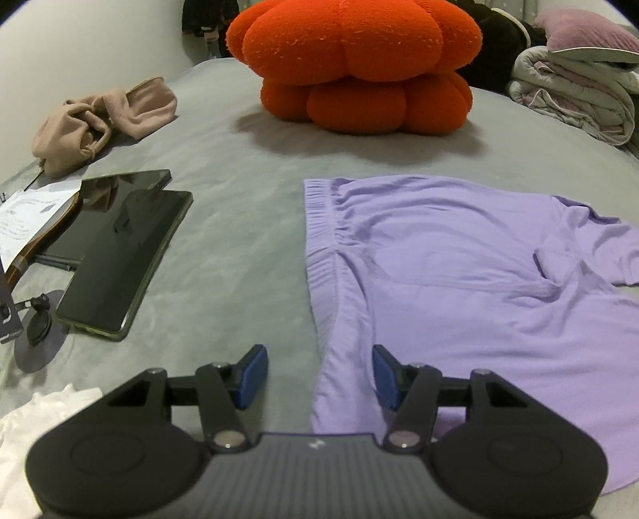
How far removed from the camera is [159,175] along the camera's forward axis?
31.8 centimetres

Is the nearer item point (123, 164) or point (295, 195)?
point (295, 195)

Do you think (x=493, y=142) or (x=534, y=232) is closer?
(x=534, y=232)

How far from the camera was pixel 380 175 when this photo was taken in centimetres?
30.0

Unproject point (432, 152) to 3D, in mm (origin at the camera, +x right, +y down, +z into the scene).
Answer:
(151, -168, 345)

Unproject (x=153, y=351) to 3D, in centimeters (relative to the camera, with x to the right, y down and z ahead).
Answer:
(-10.5, 4.6, 16.7)

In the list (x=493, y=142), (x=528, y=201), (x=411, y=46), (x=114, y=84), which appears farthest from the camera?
(x=114, y=84)

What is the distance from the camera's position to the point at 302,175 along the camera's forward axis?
30.0cm

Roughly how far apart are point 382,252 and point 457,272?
0.189ft

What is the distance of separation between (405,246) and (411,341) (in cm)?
8.2

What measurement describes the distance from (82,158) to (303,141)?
0.411 m

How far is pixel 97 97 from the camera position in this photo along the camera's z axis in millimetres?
407

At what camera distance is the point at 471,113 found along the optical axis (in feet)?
1.663

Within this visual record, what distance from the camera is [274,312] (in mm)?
185

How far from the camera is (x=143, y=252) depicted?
0.725 ft

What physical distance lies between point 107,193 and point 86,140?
239 millimetres

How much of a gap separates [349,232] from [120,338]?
184 mm

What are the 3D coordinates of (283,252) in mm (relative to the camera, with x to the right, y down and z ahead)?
(-25, -20, 221)

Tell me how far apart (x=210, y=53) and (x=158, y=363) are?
2773mm

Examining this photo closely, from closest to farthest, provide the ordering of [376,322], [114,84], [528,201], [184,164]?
[376,322], [528,201], [184,164], [114,84]

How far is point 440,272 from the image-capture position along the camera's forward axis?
20.0 centimetres

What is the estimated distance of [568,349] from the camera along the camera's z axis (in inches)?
5.85

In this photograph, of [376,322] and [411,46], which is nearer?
[376,322]
